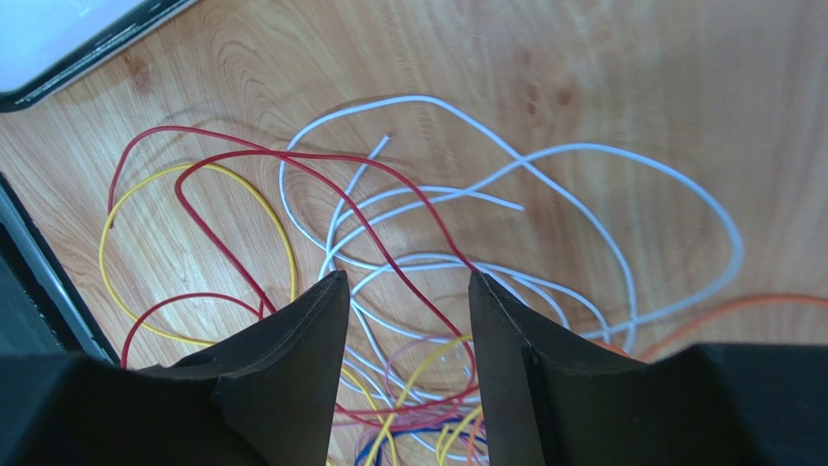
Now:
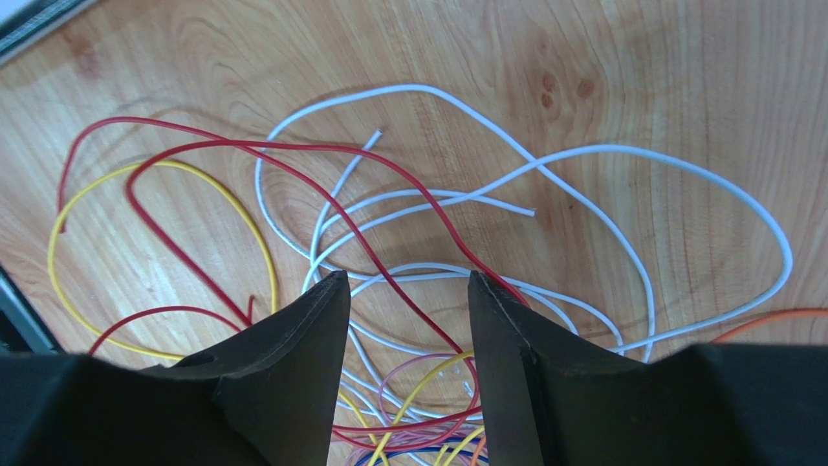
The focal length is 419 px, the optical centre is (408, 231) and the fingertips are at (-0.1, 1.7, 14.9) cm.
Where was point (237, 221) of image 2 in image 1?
[262, 217]
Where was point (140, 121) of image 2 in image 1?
[183, 129]
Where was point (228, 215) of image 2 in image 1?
[254, 211]
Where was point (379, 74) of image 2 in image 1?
[387, 87]
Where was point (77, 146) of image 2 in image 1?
[128, 152]
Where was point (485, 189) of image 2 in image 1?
[478, 186]
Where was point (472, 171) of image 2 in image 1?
[468, 170]
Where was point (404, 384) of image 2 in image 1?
[409, 368]
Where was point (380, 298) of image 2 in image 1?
[387, 287]
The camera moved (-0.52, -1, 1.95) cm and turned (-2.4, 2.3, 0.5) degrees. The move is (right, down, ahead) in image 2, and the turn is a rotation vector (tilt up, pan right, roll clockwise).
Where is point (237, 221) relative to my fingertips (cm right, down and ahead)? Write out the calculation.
Same point in image 1: (262, 217)
Lens distortion: small
Without the rotation = (262, 217) rotated by (2.4, -2.3, -0.5) degrees = (242, 200)
Disparity in y = 200 - 221 = -21 px
Pixels from centre = 200 - 231 = -31 px
Depth = (focal length * move down - pixels from centre * move ahead) / disparity = (419 * (-1) - (-31) * 1.95) / (-21) = (-419 - (-60.45)) / (-21) = -358.55 / (-21) = 17.1 cm
Right of the camera = (x - centre x) * depth / focal length = (237 - 408) * 17.1 / 419 = -7.0 cm
Down from the camera = (y - centre y) * depth / focal length = (221 - 231) * 17.1 / 419 = -0.4 cm
Offset = (right, down, depth) - fingertips = (-7.0, -0.4, 17.1) - (-0.1, 1.7, 14.9) = (-6.9, -2.1, 2.2) cm
Between the fingers? no
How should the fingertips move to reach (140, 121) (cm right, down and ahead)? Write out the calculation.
Same point in image 1: (183, 129)
Lens distortion: small
Without the rotation = (183, 129) rotated by (2.4, -2.3, -0.5) degrees = (157, 110)
Disparity in x = 157 - 140 = 17 px
Pixels from centre = 157 - 408 = -251 px
Depth = (focal length * move right - pixels from centre * move ahead) / disparity = (419 * (-0.52) - (-251) * 1.95) / 17 = (-217.88 - (-489.45)) / 17 = 271.57 / 17 = 16.0 cm
Right of the camera = (x - centre x) * depth / focal length = (140 - 408) * 16.0 / 419 = -10.2 cm
Down from the camera = (y - centre y) * depth / focal length = (121 - 231) * 16.0 / 419 = -4.2 cm
Offset = (right, down, depth) - fingertips = (-10.2, -4.2, 16.0) - (-0.1, 1.7, 14.9) = (-10.1, -5.9, 1.1) cm
Between the fingers? no
